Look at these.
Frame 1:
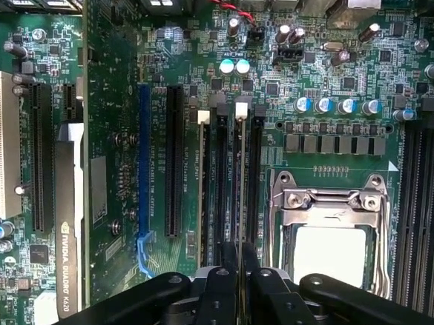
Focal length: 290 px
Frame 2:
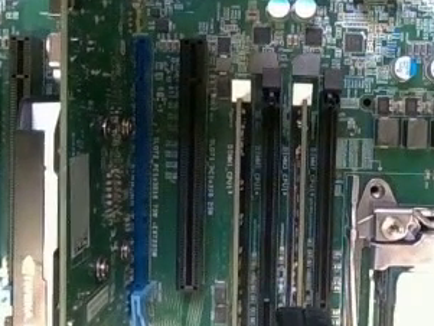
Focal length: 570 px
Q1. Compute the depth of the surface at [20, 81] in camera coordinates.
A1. Somewhere near 20.9 cm.

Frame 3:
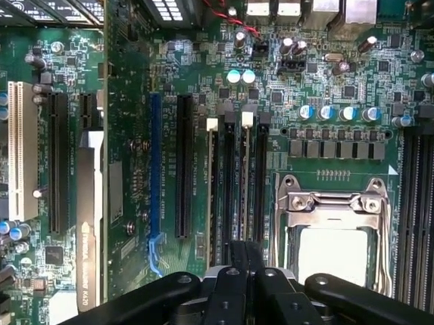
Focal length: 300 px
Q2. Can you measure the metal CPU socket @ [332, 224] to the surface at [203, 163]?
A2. approx 9.1 cm

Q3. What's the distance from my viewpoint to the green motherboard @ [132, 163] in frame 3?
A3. 15.1 cm.

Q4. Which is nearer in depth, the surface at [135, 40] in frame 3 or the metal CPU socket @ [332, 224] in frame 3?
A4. I'd say the surface at [135, 40] in frame 3.

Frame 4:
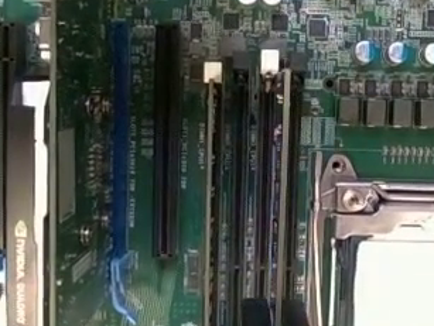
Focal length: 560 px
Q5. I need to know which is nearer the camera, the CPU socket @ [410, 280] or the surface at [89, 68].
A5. The surface at [89, 68] is nearer.

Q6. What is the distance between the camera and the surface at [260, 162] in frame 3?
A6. 18.8 cm or so.

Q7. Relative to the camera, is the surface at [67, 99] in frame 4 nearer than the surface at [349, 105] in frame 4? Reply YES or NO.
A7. YES

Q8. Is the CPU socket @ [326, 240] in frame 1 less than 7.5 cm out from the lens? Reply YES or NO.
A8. NO

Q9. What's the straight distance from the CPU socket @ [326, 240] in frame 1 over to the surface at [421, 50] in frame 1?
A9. Roughly 12.7 cm in a straight line.

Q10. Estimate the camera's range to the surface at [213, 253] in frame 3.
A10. Estimated at 19.4 cm.

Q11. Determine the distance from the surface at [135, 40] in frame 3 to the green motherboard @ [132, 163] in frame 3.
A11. Around 6.2 cm.

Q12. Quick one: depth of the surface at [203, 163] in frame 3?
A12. Roughly 19.2 cm.

